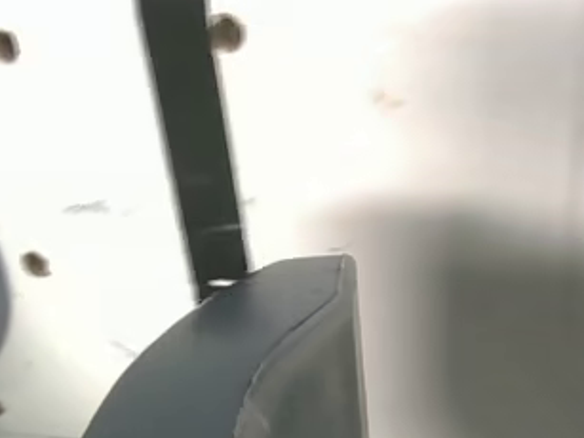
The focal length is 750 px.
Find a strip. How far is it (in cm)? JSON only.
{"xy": [191, 141], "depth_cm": 20.4}
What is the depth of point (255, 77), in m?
0.191
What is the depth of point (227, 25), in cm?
18.6
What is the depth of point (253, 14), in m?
0.183
